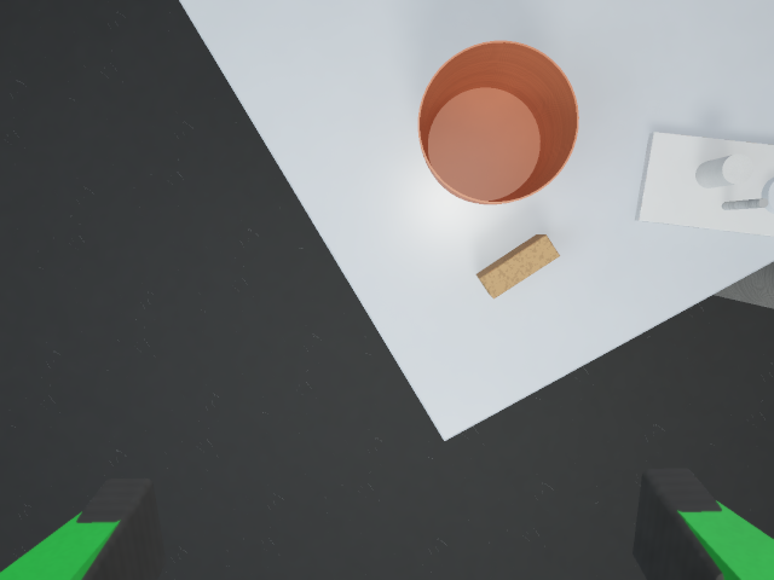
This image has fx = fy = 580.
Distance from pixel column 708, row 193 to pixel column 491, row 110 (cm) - 19.2 cm
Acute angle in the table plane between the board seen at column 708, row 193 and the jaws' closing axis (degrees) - 8 deg
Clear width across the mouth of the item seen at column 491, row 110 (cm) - 10.6 cm
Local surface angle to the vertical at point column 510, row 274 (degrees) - 90 deg
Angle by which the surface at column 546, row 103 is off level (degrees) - 86 deg
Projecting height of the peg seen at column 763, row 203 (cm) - 5.4 cm
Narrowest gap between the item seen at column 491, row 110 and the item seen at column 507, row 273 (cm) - 3.7 cm
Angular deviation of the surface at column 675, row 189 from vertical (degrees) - 90 deg
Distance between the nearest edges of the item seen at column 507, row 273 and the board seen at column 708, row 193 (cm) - 7.7 cm
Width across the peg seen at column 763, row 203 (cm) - 0.7 cm
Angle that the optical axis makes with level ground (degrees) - 83 deg
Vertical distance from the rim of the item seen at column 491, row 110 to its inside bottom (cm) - 10.2 cm
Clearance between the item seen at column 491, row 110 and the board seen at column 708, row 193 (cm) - 8.6 cm
